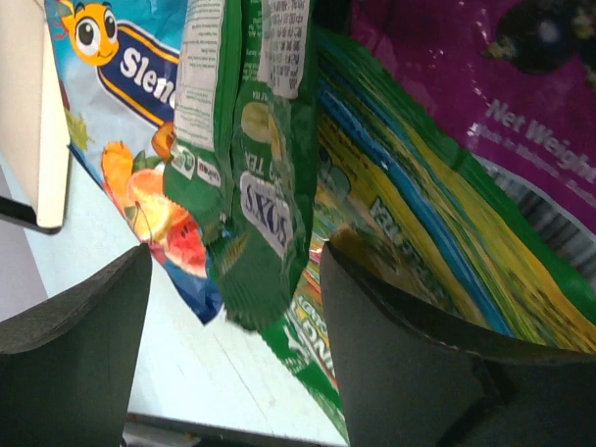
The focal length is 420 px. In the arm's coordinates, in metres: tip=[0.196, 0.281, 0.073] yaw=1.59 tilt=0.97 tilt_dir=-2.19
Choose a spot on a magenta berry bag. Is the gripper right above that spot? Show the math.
Magenta berry bag: pixel (517, 52)
Going straight down, the gripper lands at: (242, 256)
Offset right in the image ≈ 0.069 m
Offset up in the image ≈ 0.070 m
Image right, in the arm's axes = (cos(yaw), sin(yaw)) = (cos(1.59), sin(1.59)) = (-0.019, 1.000)
Image up, in the arm's axes = (-sin(yaw), cos(yaw)) = (-1.000, -0.019)
Move = offset right * image right + offset up * image up = 0.069 * (-0.019, 1.000) + 0.070 * (-1.000, -0.019) = (-0.071, 0.068) m
Goal = tip + move = (0.196, 0.281) + (-0.071, 0.068) = (0.125, 0.349) m
Distance to move = sqrt((-0.071)^2 + 0.068^2) = 0.098 m
Lined up (within 0.02 m)? 0.098 >= 0.02, so no
